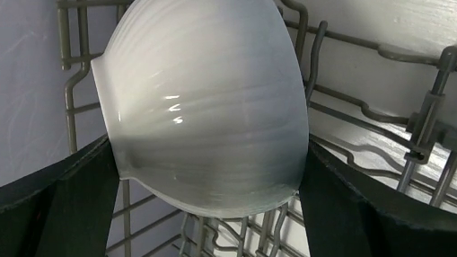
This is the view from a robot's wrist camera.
Q1. Which way is the rack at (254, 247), left or right of the gripper jaws?
A1. Right.

